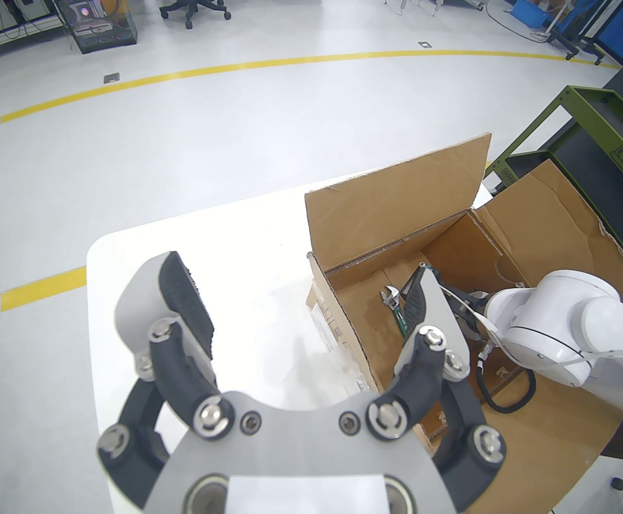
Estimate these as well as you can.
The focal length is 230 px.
How far is the counter at (194, 233) away from the spot at pixel (410, 123)?
Answer: about 6.1 feet
From the camera's point of view, is the counter at (194, 233) more than 1 foot away? True or false?
Answer: true
If I'm looking through this camera, how far away is the spot at pixel (282, 35)?
Answer: about 6.8 feet
Along the viewing direction, how far away is the spot at pixel (80, 56)?
Answer: about 5.7 feet
Do you think the spot at pixel (542, 272) or the spot at pixel (459, 21) is closer to the camera?
Answer: the spot at pixel (542, 272)
